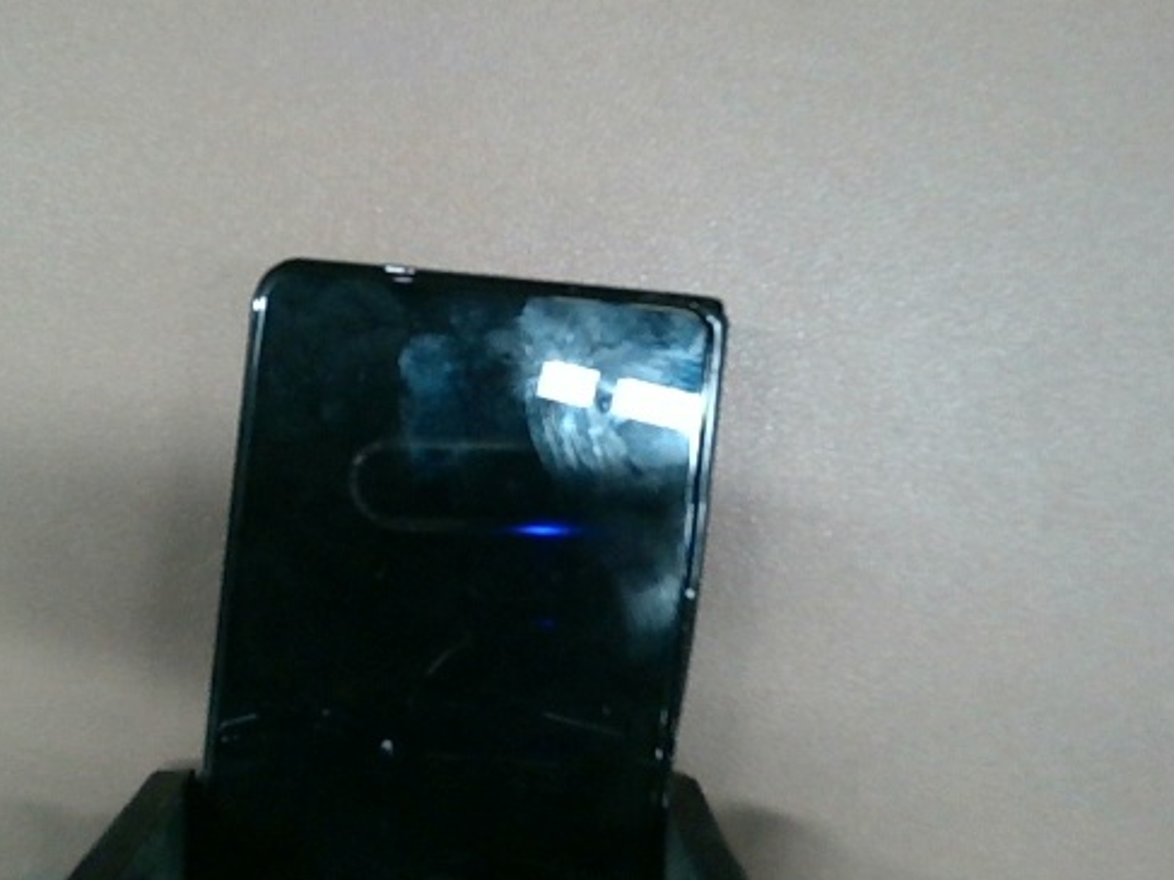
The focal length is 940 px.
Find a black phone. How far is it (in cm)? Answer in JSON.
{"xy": [473, 459], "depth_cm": 13.3}
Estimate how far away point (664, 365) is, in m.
0.130
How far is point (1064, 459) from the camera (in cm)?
14.5
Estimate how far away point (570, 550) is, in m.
0.133
